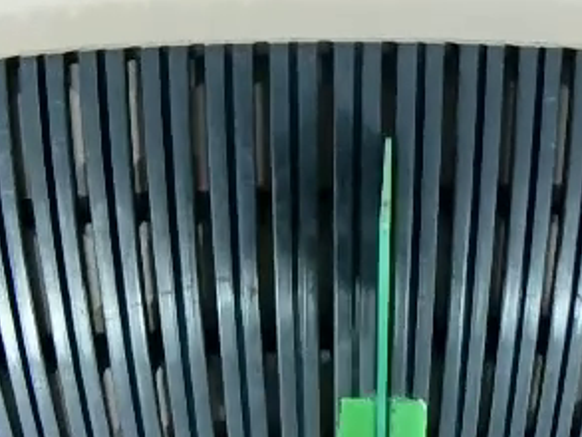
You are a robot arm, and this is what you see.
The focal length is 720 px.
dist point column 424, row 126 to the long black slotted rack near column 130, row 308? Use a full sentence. The vector from point column 424, row 126 to the long black slotted rack near column 130, row 308 has a length of 9.3 centimetres.
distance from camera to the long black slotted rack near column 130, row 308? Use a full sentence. From where the picture was taken, the long black slotted rack near column 130, row 308 is about 19.3 centimetres away.
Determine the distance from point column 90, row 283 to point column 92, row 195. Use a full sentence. Going straight from point column 90, row 283 to point column 92, row 195 covers 2.7 centimetres.
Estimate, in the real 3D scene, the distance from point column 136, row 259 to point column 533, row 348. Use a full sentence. The distance separating point column 136, row 259 and point column 533, row 348 is roughly 11.7 centimetres.
